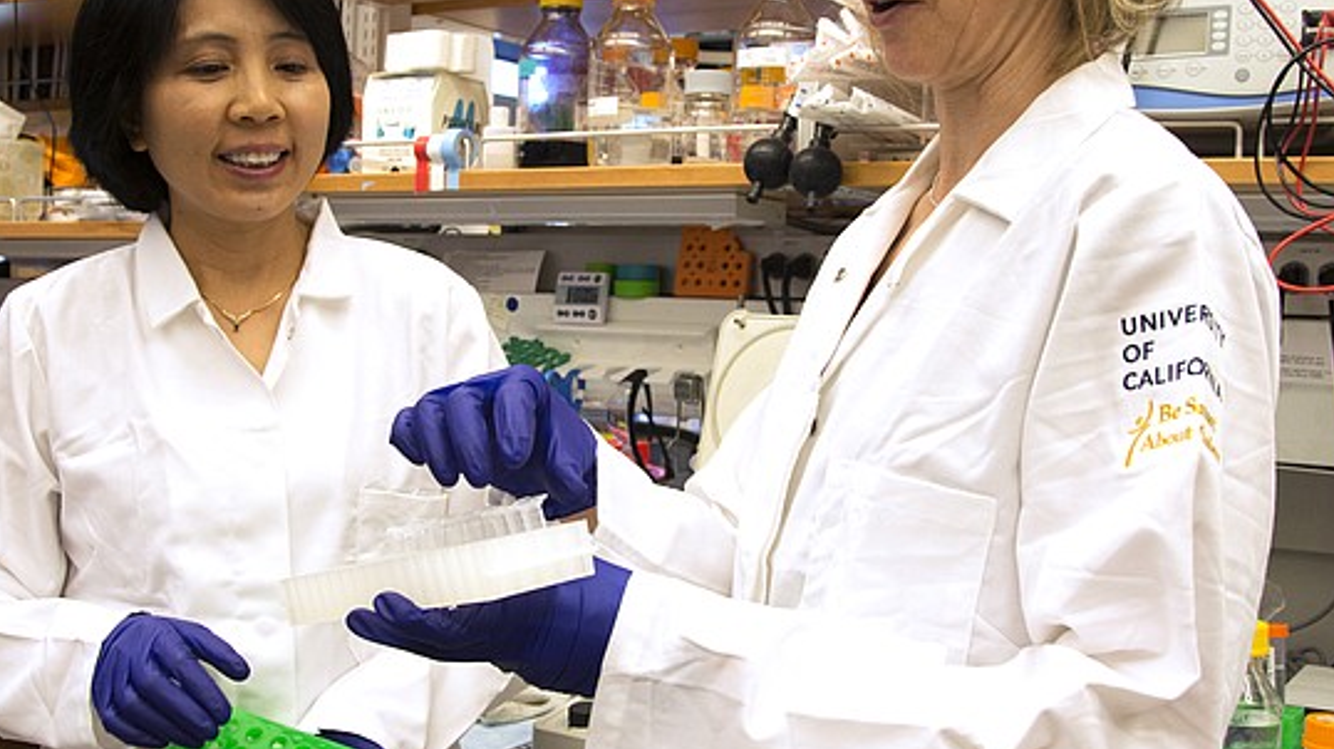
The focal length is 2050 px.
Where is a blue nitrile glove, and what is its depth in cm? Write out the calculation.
Position in the image: (512, 628)
Opposite edges: (348, 628), (613, 628)
Size in pixels = 613 - 348 = 265 px
True size ≈ 16.5 cm
Distance = focal length × true size / size in pixels = 2050 × 16.5 / 265 = 127.6 cm
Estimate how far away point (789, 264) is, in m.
2.33
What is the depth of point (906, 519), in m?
1.26
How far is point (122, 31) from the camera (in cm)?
175.2
